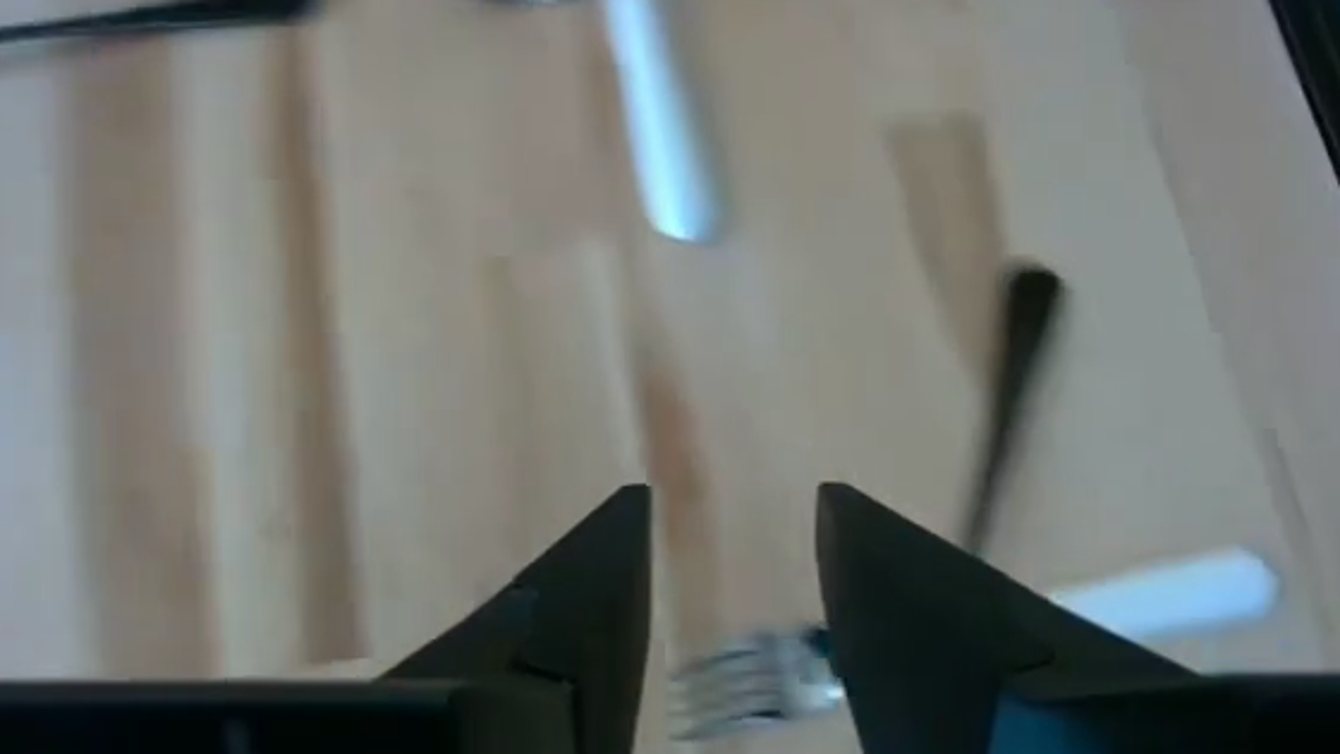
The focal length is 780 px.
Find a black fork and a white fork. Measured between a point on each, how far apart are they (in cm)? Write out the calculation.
Black fork: pixel (1008, 405), depth ~ 23.1 cm
White fork: pixel (1166, 597), depth ~ 21.9 cm
Gap in the image plane ~ 6.8 cm
Depth gap = 23.1 - 21.9 = 1.2 cm
Distance = sqrt(gap in the image plane**2 + depth gap**2) = sqrt(6.8**2 + 1.2**2) = 6.9 cm
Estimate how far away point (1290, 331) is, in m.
0.233
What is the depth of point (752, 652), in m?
0.219
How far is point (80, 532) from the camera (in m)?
0.231
